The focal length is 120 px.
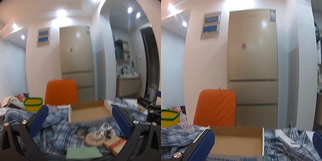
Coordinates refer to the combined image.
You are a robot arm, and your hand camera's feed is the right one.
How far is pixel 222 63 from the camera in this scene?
1728 millimetres

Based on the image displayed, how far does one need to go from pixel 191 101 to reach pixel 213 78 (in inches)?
22.28

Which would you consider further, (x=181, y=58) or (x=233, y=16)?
(x=181, y=58)

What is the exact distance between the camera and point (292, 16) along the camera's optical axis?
50.72 inches

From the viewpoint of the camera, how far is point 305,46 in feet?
3.77

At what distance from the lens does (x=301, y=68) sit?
1.16 meters

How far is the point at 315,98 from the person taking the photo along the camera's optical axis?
113.5 cm

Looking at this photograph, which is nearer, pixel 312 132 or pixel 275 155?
pixel 275 155

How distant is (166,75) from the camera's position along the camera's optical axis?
9.142ft

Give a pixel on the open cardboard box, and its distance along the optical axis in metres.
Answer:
[236,146], 0.374 metres

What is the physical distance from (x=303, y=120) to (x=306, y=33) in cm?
104.9

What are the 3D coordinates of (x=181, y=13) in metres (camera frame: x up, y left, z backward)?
(1.483, 1.352, -1.966)

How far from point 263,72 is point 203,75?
1.04 metres

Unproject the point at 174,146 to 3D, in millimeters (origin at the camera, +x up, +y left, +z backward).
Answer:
(-222, 262, -322)

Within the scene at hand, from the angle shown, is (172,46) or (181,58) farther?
(181,58)

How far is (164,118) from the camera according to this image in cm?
44.8

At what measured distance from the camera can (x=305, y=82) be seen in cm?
115.4

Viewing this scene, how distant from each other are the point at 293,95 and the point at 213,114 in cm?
103.6
